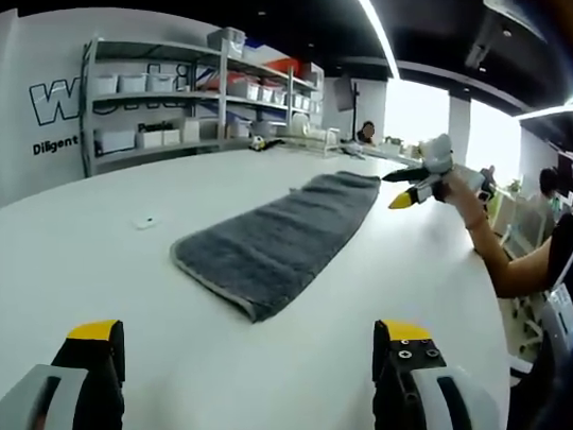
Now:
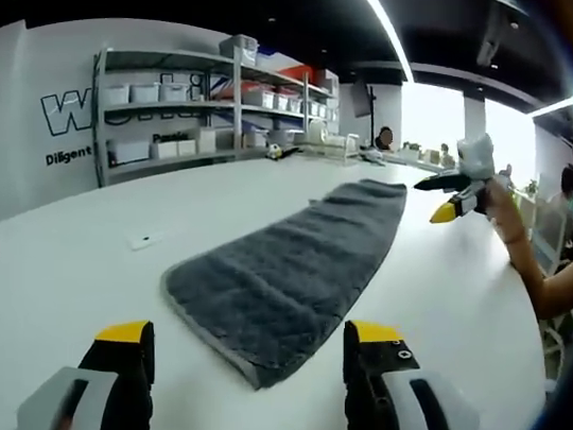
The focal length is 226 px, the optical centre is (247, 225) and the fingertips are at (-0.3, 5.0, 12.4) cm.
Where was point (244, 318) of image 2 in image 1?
[240, 274]
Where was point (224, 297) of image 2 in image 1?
[223, 260]
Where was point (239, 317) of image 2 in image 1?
[236, 273]
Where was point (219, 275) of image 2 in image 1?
[217, 245]
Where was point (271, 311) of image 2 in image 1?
[260, 269]
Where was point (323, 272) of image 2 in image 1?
[300, 244]
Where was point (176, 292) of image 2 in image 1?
[184, 258]
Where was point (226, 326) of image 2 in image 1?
[227, 279]
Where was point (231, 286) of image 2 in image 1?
[228, 252]
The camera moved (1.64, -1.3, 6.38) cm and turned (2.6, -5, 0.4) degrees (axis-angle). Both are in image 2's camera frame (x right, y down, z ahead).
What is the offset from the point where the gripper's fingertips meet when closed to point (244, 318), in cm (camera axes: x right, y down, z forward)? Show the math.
Same point in image 1: (240, 274)
Lens distortion: too large to triangulate
Estimated depth ≈ 17.6 cm
Right of the camera ≈ -0.3 cm
Down from the camera ≈ 7.7 cm
From the fingertips = (right, down, depth) − fingertips = (-0.3, 7.7, 17.6) − (-0.3, 5.0, 12.4) = (0.0, 2.7, 5.2) cm
Is that point where the fingertips would close? no
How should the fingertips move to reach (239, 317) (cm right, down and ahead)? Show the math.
Same point in image 1: (236, 273)
Lens distortion: too large to triangulate
Estimated depth ≈ 17.7 cm
Right of the camera ≈ -0.7 cm
Down from the camera ≈ 7.7 cm
From the fingertips = (right, down, depth) − fingertips = (-0.7, 7.7, 17.7) − (-0.3, 5.0, 12.4) = (-0.4, 2.7, 5.3) cm
Is that point where the fingertips would close? no
